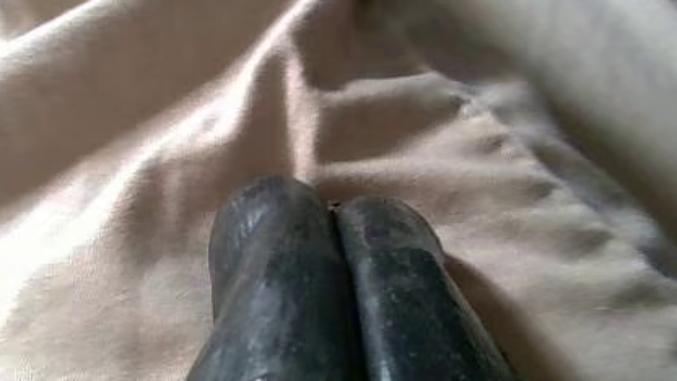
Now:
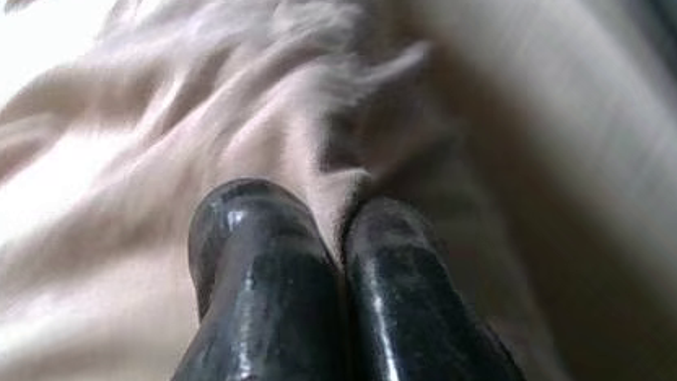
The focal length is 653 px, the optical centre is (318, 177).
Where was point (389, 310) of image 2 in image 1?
on the gripper
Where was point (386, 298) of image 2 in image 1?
on the gripper
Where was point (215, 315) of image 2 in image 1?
on the gripper
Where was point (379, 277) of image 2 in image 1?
on the gripper
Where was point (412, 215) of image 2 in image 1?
on the gripper
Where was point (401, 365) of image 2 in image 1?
on the gripper
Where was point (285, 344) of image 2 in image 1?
on the gripper
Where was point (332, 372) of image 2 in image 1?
on the gripper
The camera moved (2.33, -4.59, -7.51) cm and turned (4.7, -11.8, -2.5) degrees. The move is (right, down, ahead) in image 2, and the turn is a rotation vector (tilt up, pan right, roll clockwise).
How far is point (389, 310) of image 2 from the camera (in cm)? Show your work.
Same point in image 1: it moves with the camera, so can't triangulate
Depth: about 6.5 cm
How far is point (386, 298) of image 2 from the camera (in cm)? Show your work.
Same point in image 1: it moves with the camera, so can't triangulate
Depth: about 6.6 cm
